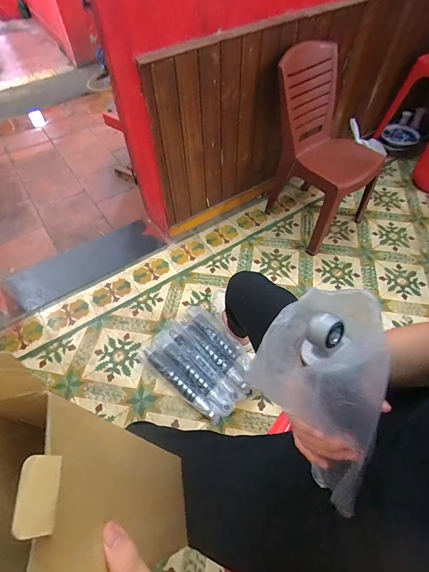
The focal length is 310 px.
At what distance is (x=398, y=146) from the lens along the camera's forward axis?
5.593 ft

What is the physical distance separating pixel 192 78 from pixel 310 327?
1083 mm

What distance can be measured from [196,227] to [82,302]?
0.640m

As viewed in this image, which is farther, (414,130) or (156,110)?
(414,130)

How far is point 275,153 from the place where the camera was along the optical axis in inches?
54.55

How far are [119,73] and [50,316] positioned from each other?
3.186 ft

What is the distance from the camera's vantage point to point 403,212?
155.4 cm

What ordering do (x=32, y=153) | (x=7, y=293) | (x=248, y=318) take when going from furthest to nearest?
(x=32, y=153), (x=7, y=293), (x=248, y=318)

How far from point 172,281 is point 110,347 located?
380mm

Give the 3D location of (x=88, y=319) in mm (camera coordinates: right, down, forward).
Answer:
(-538, 144, 1309)

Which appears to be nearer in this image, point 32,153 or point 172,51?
point 172,51

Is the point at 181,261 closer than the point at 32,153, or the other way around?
the point at 181,261

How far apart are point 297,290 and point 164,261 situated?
24.50 inches

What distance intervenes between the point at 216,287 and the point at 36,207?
1.226 meters

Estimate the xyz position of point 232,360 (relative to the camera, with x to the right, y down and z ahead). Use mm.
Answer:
(65, 272, 1121)

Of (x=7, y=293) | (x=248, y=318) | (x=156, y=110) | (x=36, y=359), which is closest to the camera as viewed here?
(x=248, y=318)

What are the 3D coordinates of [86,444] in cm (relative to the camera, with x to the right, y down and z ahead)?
(-9.4, 11.7, 22.6)

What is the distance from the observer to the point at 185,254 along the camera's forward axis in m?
1.461

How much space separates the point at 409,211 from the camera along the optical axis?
1.554 m

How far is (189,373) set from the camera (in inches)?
43.73

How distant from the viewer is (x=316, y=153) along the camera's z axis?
4.330 feet

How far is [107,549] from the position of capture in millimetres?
211

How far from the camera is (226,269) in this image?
1411mm
